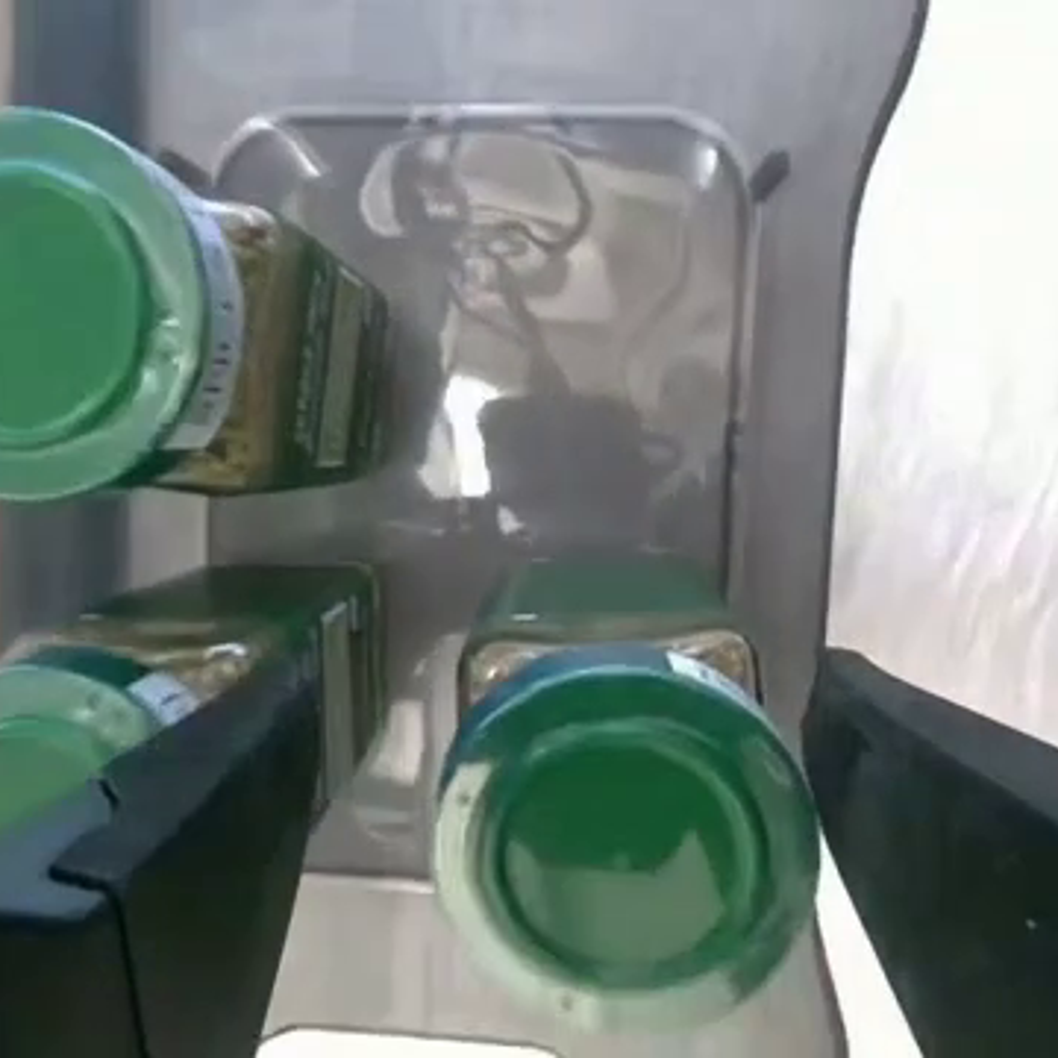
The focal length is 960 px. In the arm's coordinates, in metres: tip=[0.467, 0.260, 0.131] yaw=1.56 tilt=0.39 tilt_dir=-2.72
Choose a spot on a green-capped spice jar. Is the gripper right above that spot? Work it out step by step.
Green-capped spice jar: pixel (627, 833)
Going straight down, the gripper lands at: (557, 705)
Gap right in the image ≈ 0.008 m
Gap up in the image ≈ -0.012 m
Image right, in the arm's axes = (cos(yaw), sin(yaw)) = (cos(1.56), sin(1.56)) = (0.011, 1.000)
Image up, in the arm's axes = (-sin(yaw), cos(yaw)) = (-1.000, 0.011)
Move = gap right × image right + gap up × image up = 0.008 × (0.011, 1.000) + (-0.012) × (-1.000, 0.011) = (0.012, 0.008) m
Goal = tip + move = (0.467, 0.260) + (0.012, 0.008) = (0.479, 0.268) m
Length of the move = √(0.012² + 0.008²) = 0.014 m
Lined up (within 0.02 m)? 0.014 < 0.02, so yes
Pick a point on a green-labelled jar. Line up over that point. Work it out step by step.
Green-labelled jar: pixel (119, 336)
Going straight down, the gripper lands at: (557, 705)
Gap right in the image ≈ -0.044 m
Gap up in the image ≈ 0.041 m
Image right, in the arm's axes = (cos(yaw), sin(yaw)) = (cos(1.56), sin(1.56)) = (0.011, 1.000)
Image up, in the arm's axes = (-sin(yaw), cos(yaw)) = (-1.000, 0.011)
Move = gap right × image right + gap up × image up = -0.044 × (0.011, 1.000) + 0.041 × (-1.000, 0.011) = (-0.041, -0.044) m
Goal = tip + move = (0.467, 0.260) + (-0.041, -0.044) = (0.426, 0.216) m
Length of the move = √((-0.041)² + (-0.044)²) = 0.060 m
Lined up already (within 0.02 m)? 0.060 ≥ 0.02, so no
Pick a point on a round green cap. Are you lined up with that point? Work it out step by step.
Round green cap: pixel (27, 298)
Going straight down, the gripper lands at: (557, 705)
Gap right in the image ≈ -0.053 m
Gap up in the image ≈ 0.045 m
Image right, in the arm's axes = (cos(yaw), sin(yaw)) = (cos(1.56), sin(1.56)) = (0.011, 1.000)
Image up, in the arm's axes = (-sin(yaw), cos(yaw)) = (-1.000, 0.011)
Move = gap right × image right + gap up × image up = -0.053 × (0.011, 1.000) + 0.045 × (-1.000, 0.011) = (-0.046, -0.053) m
Goal = tip + move = (0.467, 0.260) + (-0.046, -0.053) = (0.421, 0.207) m
Length of the move = √((-0.046)² + (-0.053)²) = 0.070 m
Lined up (within 0.02 m)? 0.070 ≥ 0.02, so no
